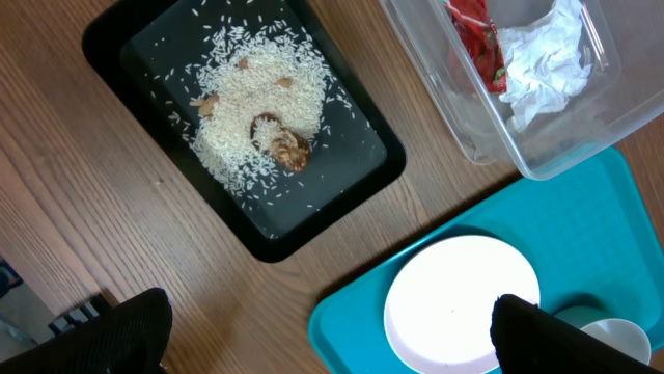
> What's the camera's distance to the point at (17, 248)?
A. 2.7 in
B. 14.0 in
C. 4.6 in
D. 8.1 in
B
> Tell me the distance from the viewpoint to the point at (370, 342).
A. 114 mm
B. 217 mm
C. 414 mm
C
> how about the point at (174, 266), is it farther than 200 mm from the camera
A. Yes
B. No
A
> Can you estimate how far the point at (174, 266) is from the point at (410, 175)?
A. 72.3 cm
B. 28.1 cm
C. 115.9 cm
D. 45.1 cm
B
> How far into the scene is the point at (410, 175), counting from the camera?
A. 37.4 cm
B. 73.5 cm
A
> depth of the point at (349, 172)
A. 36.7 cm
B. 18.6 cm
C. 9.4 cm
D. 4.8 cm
A
